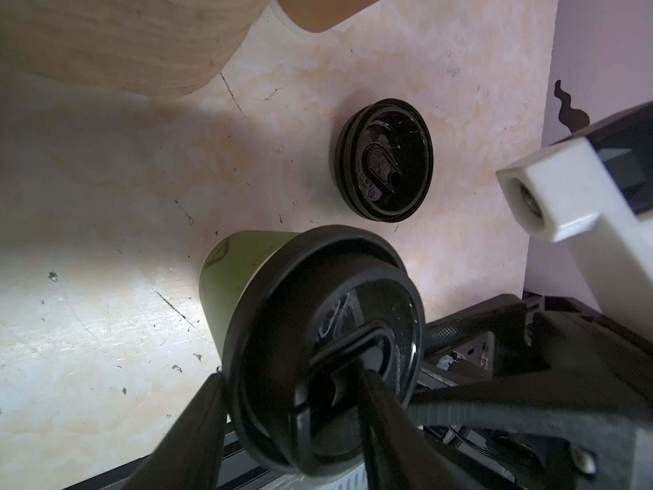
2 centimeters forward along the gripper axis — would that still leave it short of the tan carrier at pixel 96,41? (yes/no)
yes
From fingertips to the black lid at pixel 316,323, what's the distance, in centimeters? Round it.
around 3 centimeters
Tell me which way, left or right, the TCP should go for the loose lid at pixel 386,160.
right
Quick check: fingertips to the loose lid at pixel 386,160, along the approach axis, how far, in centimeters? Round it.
around 18 centimeters
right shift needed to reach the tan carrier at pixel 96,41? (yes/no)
no
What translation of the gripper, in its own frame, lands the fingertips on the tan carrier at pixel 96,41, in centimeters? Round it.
left: 6 centimeters, then up: 10 centimeters, then forward: 3 centimeters
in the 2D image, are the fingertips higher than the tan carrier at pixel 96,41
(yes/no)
no
